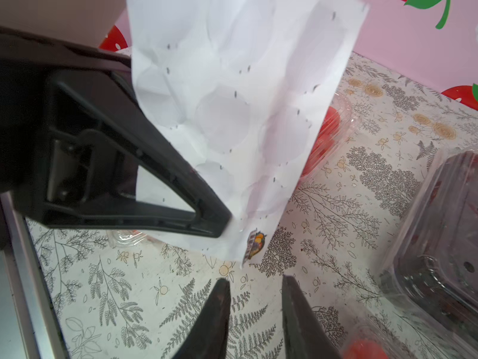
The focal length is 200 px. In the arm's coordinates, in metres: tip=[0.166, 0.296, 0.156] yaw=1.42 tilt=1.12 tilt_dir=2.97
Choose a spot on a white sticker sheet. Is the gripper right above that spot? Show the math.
White sticker sheet: pixel (234, 109)
Spot straight below the gripper: (248, 318)
Offset right in the picture ≈ -0.011 m
Offset up in the picture ≈ 0.044 m
Picture right, in the arm's axes = (cos(yaw), sin(yaw)) = (cos(1.42), sin(1.42)) = (0.150, 0.989)
Picture up, in the arm's axes = (-sin(yaw), cos(yaw)) = (-0.989, 0.150)
Move = offset right × picture right + offset up × picture up = -0.011 × (0.150, 0.989) + 0.044 × (-0.989, 0.150) = (-0.045, -0.004) m
New position = tip + move = (0.166, 0.296) + (-0.045, -0.004) = (0.121, 0.292) m
Length of the move = √((-0.045)² + (-0.004)²) = 0.045 m
Lined up (within 0.02 m)? 0.045 ≥ 0.02, so no
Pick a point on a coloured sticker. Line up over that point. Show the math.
Coloured sticker: pixel (255, 243)
Spot straight below the gripper: (248, 318)
Offset right in the picture ≈ 0.000 m
Offset up in the picture ≈ 0.021 m
Picture right, in the arm's axes = (cos(yaw), sin(yaw)) = (cos(1.42), sin(1.42)) = (0.150, 0.989)
Picture up, in the arm's axes = (-sin(yaw), cos(yaw)) = (-0.989, 0.150)
Move = offset right × picture right + offset up × picture up = 0.000 × (0.150, 0.989) + 0.021 × (-0.989, 0.150) = (-0.021, 0.003) m
New position = tip + move = (0.166, 0.296) + (-0.021, 0.003) = (0.145, 0.299) m
Length of the move = √((-0.021)² + 0.003²) = 0.021 m
Lined up before moving (within 0.02 m)? 0.021 ≥ 0.02, so no
